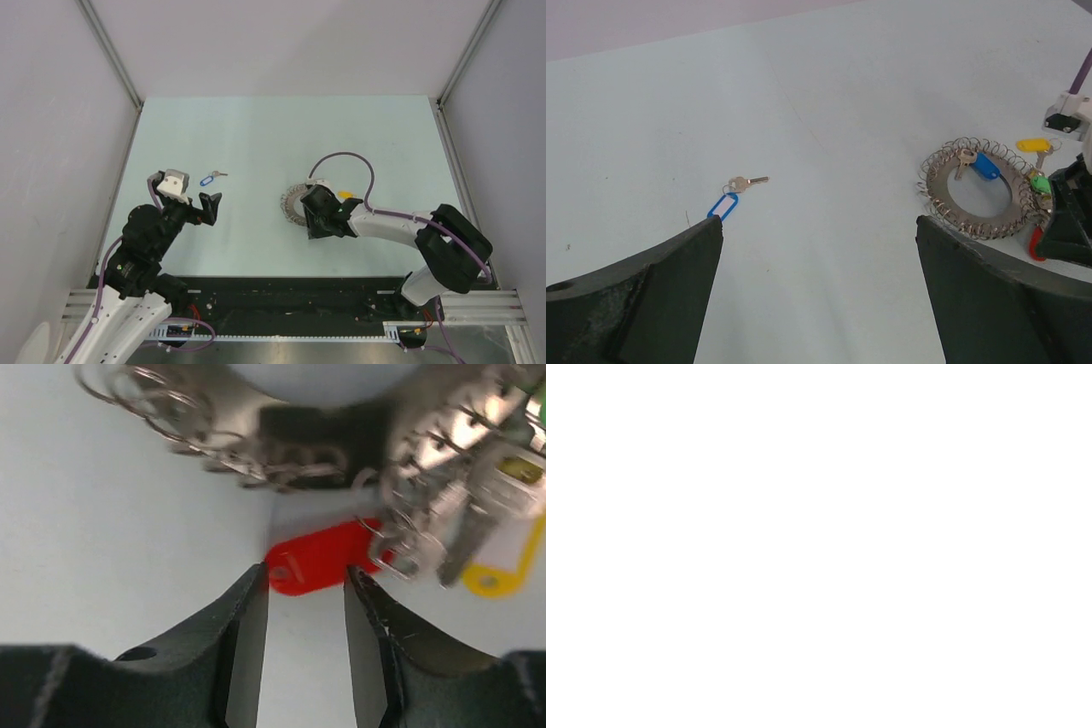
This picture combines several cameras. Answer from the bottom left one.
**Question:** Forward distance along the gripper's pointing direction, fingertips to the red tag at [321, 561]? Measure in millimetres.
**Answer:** 6 millimetres

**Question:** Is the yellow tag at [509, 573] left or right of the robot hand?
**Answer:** right

